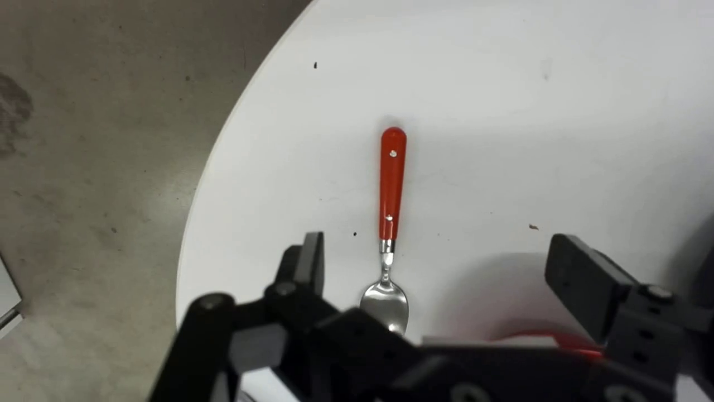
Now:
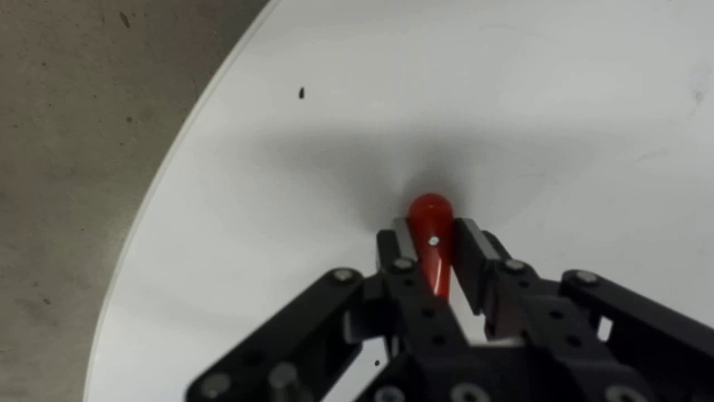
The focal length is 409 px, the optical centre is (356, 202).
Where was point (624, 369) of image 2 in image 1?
on the gripper
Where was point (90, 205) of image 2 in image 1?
[152, 151]
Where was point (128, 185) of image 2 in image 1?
[183, 135]
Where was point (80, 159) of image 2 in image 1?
[146, 111]
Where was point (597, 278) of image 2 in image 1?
on the gripper
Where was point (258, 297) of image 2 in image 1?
[286, 184]
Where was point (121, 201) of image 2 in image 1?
[178, 148]
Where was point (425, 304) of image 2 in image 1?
on the gripper
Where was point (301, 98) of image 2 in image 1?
[315, 68]
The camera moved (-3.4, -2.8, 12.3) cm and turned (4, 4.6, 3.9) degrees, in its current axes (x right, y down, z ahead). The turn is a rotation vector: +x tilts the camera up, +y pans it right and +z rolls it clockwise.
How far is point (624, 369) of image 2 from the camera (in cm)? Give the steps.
In image 1: it moves with the camera, so can't triangulate
Depth by eye ~ 7.9 cm
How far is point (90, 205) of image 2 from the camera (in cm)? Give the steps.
In image 1: (152, 151)
Lens distortion: small
With the camera's turn undone = (152, 151) rotated by (-4, -4.6, -3.9) degrees = (108, 194)
Parallax in x = 108 - 90 = 18 px
Pixels from centre = 108 - 356 = -248 px
Depth = (focal length * move right - pixels from centre * move ahead) / parallax = (409 * (-3.4) - (-248) * 12.3) / 18 = (-1390.6 - (-3050.4)) / 18 = 1659.8 / 18 = 92.2 cm
